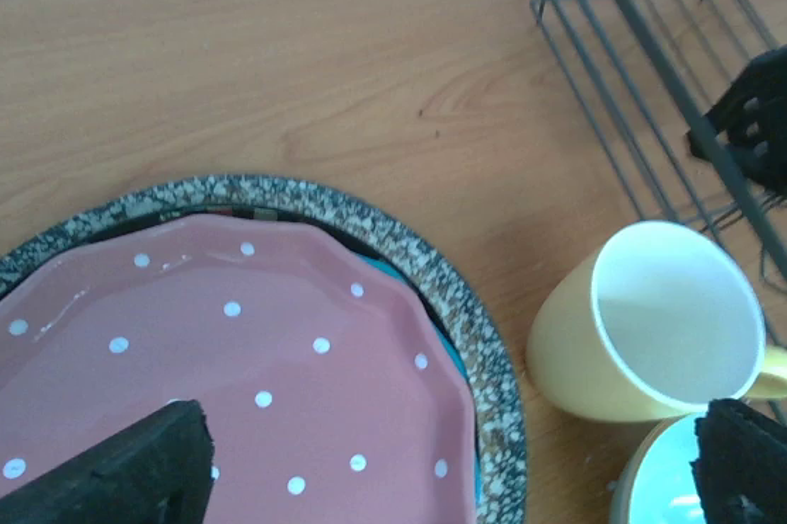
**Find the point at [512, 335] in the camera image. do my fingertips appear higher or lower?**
lower

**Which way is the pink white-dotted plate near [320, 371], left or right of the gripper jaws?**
left

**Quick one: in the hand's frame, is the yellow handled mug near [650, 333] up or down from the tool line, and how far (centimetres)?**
down 10.3 centimetres

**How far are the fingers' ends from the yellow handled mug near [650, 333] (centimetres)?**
~23.3 centimetres

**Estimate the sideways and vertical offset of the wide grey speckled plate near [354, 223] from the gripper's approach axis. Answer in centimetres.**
left 5.2 centimetres and down 5.0 centimetres

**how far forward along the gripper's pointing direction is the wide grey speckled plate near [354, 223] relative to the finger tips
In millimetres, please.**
~204 millimetres

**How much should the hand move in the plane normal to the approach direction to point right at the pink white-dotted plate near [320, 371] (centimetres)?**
left 5.4 centimetres and down 7.9 centimetres

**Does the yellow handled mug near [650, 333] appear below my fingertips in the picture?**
no

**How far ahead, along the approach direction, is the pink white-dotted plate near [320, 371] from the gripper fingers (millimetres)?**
~114 millimetres

